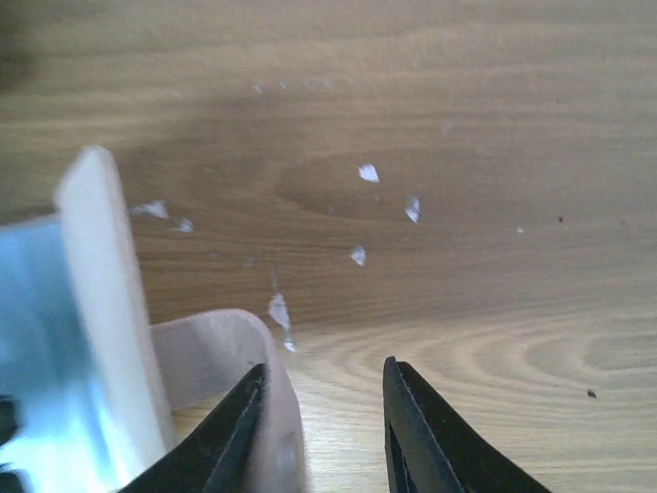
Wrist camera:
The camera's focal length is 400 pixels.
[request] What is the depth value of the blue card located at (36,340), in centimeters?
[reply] 14 cm
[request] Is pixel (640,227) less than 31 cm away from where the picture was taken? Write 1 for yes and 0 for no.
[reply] 1
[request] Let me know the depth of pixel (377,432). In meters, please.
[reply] 0.15 m
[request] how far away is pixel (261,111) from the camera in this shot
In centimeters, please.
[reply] 15 cm
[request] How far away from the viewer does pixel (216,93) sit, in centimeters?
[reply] 15 cm
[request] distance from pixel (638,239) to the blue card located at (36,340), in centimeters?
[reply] 23 cm
